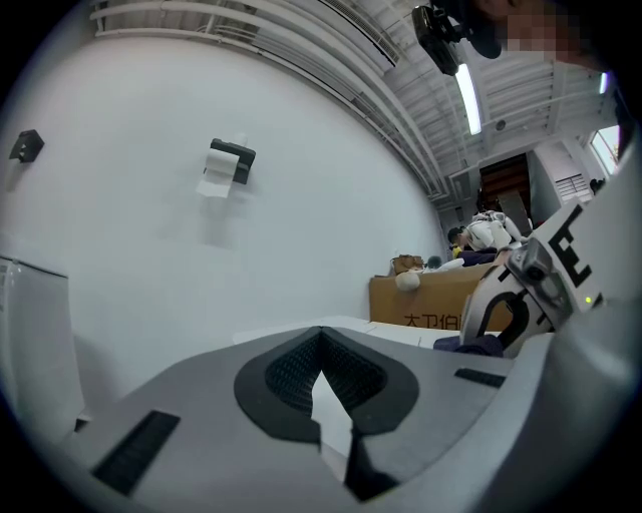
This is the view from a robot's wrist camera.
Tell me the distance between the camera and the paper holder at (244, 157). Reply in plain English.
The paper holder at (244, 157) sits 45.2 centimeters from the camera.

Is point (337, 286) less than 93 centimeters from the camera?
Yes.

At what distance from the camera does point (437, 204) appear? Reply in plain English.
From where the picture was taken, point (437, 204) is about 275.3 centimeters away.

Depth of point (400, 257) from the viewer? Reply in plain English.
From the lens, point (400, 257) is about 102.0 centimeters away.

